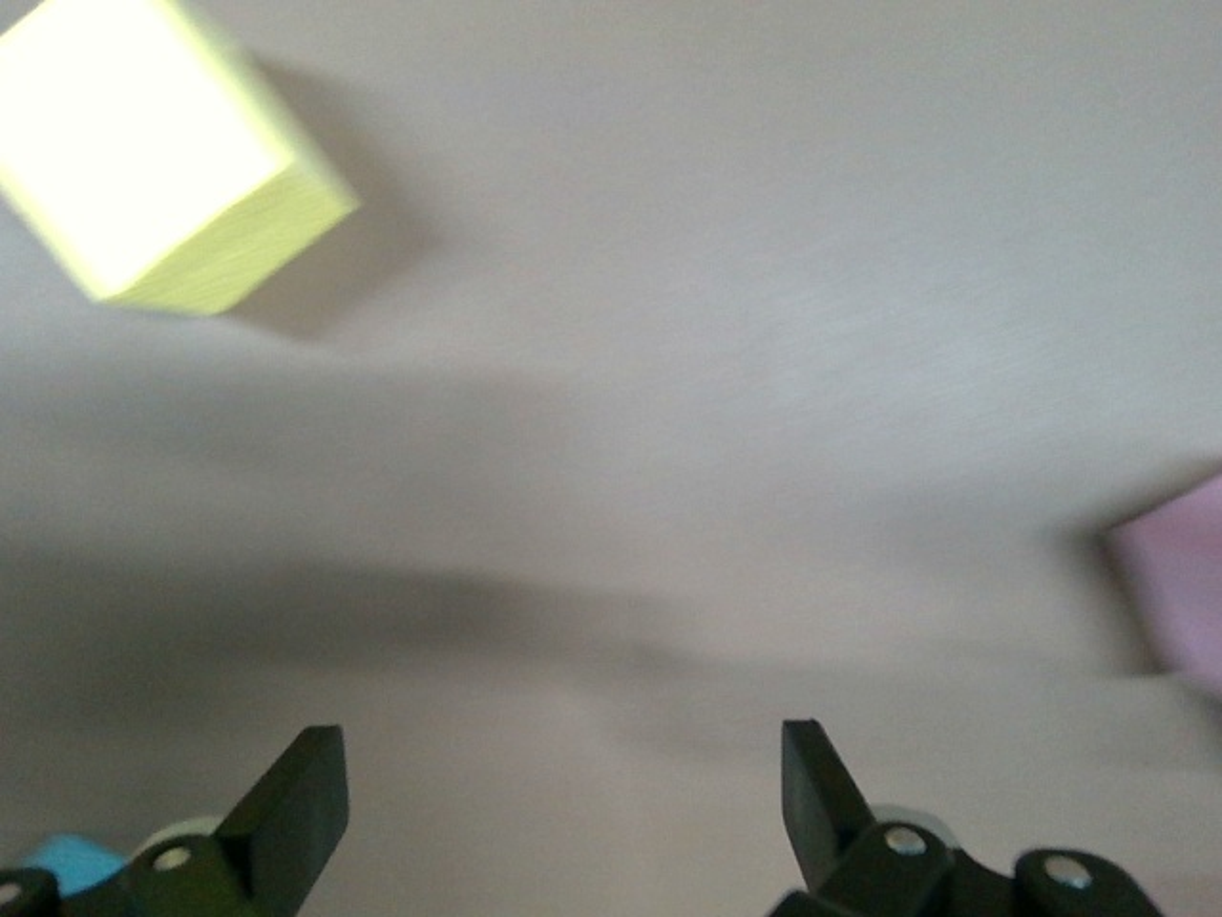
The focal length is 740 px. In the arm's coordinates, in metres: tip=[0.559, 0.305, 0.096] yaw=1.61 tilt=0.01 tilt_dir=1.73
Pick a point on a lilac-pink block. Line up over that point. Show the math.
Lilac-pink block: at (1169, 553)
Going straight down, the gripper lands at: (579, 596)
Offset right in the picture: about 0.218 m
Offset up in the picture: about 0.009 m
Picture right, in the arm's axes = (cos(yaw), sin(yaw)) = (cos(1.61), sin(1.61)) = (-0.039, 0.999)
Picture up, in the arm's axes = (-sin(yaw), cos(yaw)) = (-0.999, -0.039)
Move = offset right * picture right + offset up * picture up = 0.218 * (-0.039, 0.999) + 0.009 * (-0.999, -0.039) = (-0.017, 0.217) m
Target = tip + move = (0.559, 0.305) + (-0.017, 0.217) = (0.542, 0.522) m
Length of the move = sqrt((-0.017)^2 + 0.217^2) = 0.218 m
Lined up before moving (within 0.02 m)? 0.218 >= 0.02, so no
